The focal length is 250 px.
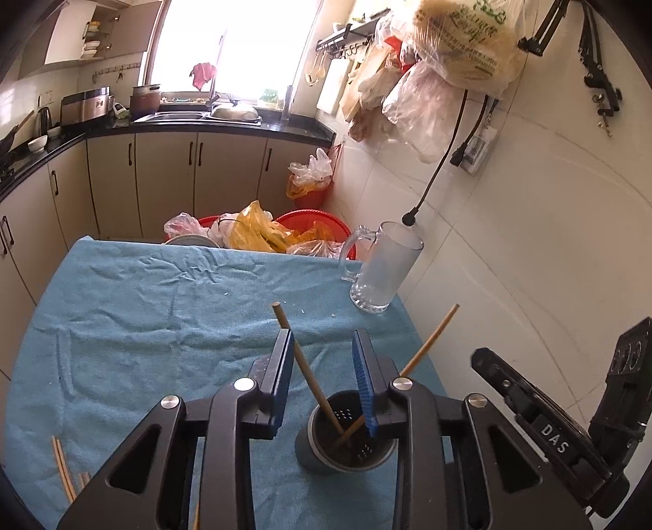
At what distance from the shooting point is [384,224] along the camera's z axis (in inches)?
15.77

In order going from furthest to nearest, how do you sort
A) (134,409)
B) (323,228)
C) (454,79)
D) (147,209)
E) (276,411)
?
1. (147,209)
2. (323,228)
3. (454,79)
4. (134,409)
5. (276,411)

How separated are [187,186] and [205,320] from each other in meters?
1.151

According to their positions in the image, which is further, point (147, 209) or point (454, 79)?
point (147, 209)

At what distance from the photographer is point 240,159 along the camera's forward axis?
1162mm

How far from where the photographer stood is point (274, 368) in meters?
0.090

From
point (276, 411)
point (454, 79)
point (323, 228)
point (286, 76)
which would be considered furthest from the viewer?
point (286, 76)

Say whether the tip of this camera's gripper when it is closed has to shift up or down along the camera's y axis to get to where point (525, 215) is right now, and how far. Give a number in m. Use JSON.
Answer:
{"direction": "up", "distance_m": 0.134}

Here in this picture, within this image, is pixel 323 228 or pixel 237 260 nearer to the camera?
pixel 237 260

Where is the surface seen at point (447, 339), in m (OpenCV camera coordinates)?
(0.276, 0.153, 0.501)

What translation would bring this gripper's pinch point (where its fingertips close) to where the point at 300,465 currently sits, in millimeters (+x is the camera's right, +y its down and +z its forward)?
(-27, 187, 93)

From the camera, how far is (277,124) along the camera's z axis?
49.52 inches

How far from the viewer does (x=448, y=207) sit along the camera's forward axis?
20.24 inches

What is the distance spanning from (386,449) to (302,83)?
1.842m

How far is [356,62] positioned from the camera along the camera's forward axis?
0.933m

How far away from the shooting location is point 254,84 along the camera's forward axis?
4.367ft

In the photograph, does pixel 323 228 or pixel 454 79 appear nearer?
pixel 454 79

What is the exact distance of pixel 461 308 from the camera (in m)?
0.471

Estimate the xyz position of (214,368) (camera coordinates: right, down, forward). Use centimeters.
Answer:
(-14.2, 12.5, 28.4)

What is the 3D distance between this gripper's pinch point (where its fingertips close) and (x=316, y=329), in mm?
255

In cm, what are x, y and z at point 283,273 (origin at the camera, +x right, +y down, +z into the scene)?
(-7.6, 0.4, 46.0)

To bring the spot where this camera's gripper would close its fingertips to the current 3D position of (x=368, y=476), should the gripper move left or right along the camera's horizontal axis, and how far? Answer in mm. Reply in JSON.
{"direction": "right", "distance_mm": 55}

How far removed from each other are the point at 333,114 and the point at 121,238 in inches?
60.20

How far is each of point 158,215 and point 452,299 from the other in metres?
1.511

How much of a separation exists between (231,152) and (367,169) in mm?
726

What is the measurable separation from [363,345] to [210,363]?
26.1cm

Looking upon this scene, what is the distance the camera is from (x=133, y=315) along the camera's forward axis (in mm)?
289
